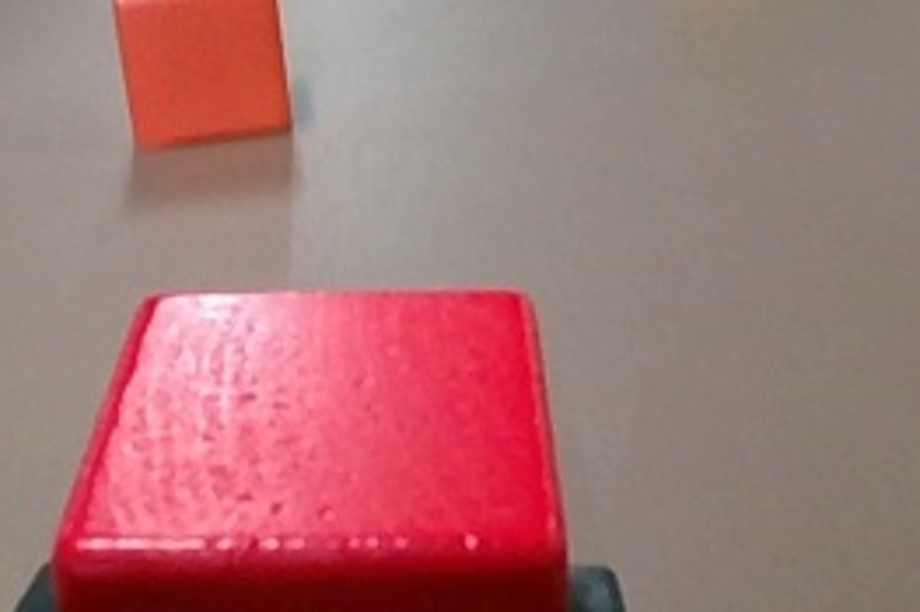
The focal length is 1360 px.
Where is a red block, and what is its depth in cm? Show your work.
Pixel: (309, 547)
Edges: (57, 599), (564, 599)
Size in pixels = 564 − 57 = 507 px
Actual size ≈ 4.7 cm
Distance = focal length × actual size ÷ size in pixels = 1360 × 4.7 ÷ 507 = 12.6 cm
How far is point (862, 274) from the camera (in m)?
0.305
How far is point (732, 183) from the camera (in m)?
0.361
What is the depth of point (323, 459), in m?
0.134
